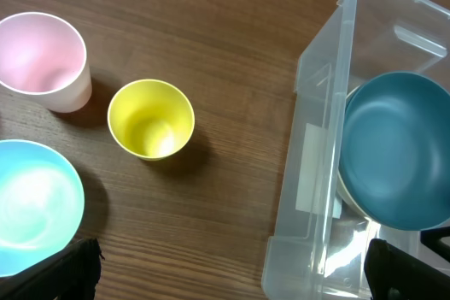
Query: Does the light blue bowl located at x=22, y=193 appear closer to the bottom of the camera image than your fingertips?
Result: no
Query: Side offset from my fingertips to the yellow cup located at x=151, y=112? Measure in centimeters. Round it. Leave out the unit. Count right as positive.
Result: -9
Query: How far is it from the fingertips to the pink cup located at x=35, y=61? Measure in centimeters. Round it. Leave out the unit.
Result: 31
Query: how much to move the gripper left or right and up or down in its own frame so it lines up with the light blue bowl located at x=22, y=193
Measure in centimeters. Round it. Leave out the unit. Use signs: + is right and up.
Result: (-22, -9)
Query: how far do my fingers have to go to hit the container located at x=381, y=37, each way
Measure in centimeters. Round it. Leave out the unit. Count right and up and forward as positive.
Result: (18, 5, 29)
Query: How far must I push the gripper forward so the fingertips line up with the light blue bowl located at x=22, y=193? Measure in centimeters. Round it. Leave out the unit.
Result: 16
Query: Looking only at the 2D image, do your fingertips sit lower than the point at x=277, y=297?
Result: no
